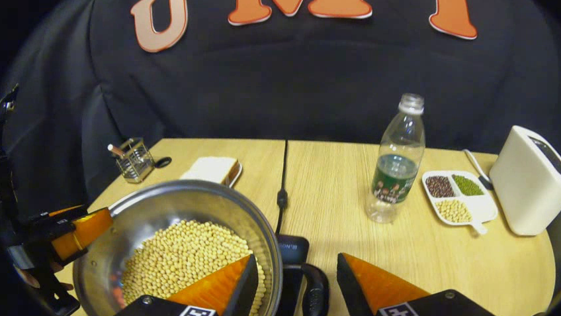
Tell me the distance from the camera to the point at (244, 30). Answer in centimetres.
about 39.5 centimeters
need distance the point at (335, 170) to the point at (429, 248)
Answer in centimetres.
about 28.1 centimeters
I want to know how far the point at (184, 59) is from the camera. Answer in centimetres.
about 44.5 centimeters
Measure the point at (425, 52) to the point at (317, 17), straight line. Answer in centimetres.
about 28.3 centimeters
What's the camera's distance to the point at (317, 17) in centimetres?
about 36.2 centimeters
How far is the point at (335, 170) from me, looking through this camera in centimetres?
about 47.2 centimeters
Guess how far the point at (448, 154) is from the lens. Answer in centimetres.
about 47.5 centimeters
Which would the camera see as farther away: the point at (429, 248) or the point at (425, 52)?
the point at (425, 52)
